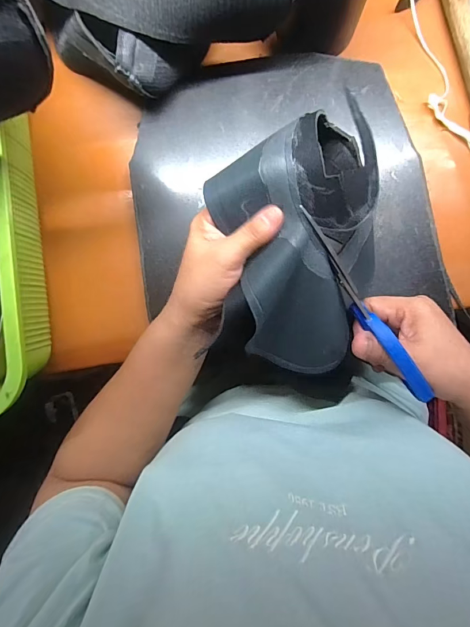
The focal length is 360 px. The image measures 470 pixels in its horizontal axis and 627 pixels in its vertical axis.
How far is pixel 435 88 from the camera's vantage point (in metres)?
0.36

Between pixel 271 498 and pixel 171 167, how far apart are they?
316 mm

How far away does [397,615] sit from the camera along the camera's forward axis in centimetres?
20.1

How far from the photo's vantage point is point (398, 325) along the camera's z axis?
0.30 m

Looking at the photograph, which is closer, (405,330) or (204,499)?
(204,499)

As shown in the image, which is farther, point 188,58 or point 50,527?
point 188,58

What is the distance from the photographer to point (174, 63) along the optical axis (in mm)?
345

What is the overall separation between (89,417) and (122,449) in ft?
0.14

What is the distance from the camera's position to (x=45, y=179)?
0.39 m

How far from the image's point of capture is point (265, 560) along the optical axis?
223mm

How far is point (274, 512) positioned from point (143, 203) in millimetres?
304

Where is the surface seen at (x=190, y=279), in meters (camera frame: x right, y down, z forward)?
(-0.032, -0.030, 0.273)

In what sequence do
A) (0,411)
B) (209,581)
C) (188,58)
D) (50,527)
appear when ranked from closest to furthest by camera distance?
(209,581)
(50,527)
(0,411)
(188,58)

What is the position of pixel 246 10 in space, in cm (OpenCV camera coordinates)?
(1.1, -27.6, 28.3)

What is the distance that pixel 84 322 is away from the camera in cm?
41.3

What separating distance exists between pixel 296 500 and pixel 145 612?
100mm

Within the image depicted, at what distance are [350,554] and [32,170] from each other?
0.43 metres

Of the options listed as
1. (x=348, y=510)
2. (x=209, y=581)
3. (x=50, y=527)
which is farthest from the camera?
(x=50, y=527)

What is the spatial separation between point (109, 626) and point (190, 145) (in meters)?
0.38

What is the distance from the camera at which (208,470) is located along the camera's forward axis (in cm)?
27.4

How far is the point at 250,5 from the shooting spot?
10.99 inches

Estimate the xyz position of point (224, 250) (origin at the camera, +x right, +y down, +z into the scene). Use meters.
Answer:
(-0.007, -0.050, 0.261)

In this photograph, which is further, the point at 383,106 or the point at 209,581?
the point at 383,106
